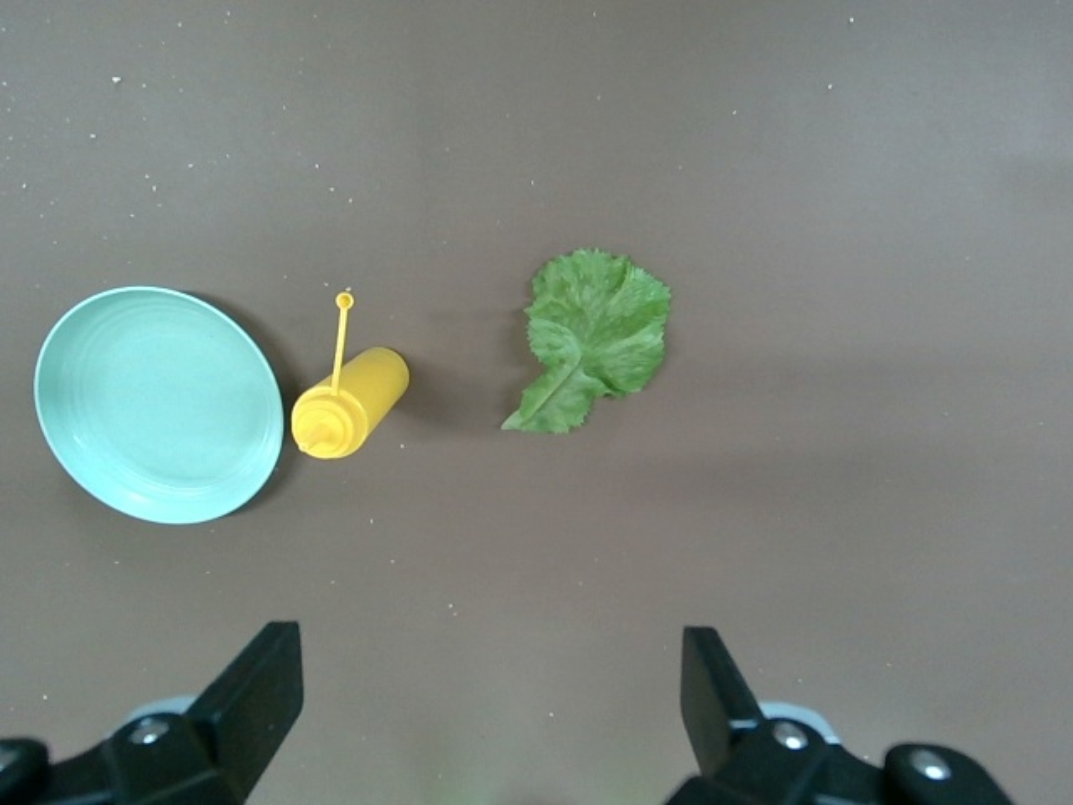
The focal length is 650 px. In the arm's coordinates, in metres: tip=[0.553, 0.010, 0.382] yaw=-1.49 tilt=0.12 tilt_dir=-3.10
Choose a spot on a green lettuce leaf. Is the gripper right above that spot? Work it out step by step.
Green lettuce leaf: at (597, 311)
Spot straight below the gripper: (525, 371)
Error right in the image ≈ 0.058 m
Error up in the image ≈ 0.049 m
Image right, in the arm's axes = (cos(yaw), sin(yaw)) = (cos(-1.49), sin(-1.49)) = (0.081, -0.997)
Image up, in the arm's axes = (-sin(yaw), cos(yaw)) = (0.997, 0.081)
Move = error right * image right + error up * image up = 0.058 * (0.081, -0.997) + 0.049 * (0.997, 0.081) = (0.054, -0.054) m
Goal = tip + move = (0.553, 0.010) + (0.054, -0.054) = (0.607, -0.044) m
Distance to move = sqrt(0.054^2 + (-0.054)^2) = 0.076 m
Lined up (within 0.02 m)? 0.076 >= 0.02, so no
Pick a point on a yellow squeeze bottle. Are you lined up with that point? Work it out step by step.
Yellow squeeze bottle: at (337, 415)
Spot straight below the gripper: (525, 371)
Error right in the image ≈ -0.111 m
Error up in the image ≈ 0.001 m
Image right, in the arm's axes = (cos(yaw), sin(yaw)) = (cos(-1.49), sin(-1.49)) = (0.081, -0.997)
Image up, in the arm's axes = (-sin(yaw), cos(yaw)) = (0.997, 0.081)
Move = error right * image right + error up * image up = -0.111 * (0.081, -0.997) + 0.001 * (0.997, 0.081) = (-0.008, 0.111) m
Goal = tip + move = (0.553, 0.010) + (-0.008, 0.111) = (0.545, 0.121) m
Distance to move = sqrt((-0.008)^2 + 0.111^2) = 0.111 m
Lined up (within 0.02 m)? 0.111 >= 0.02, so no
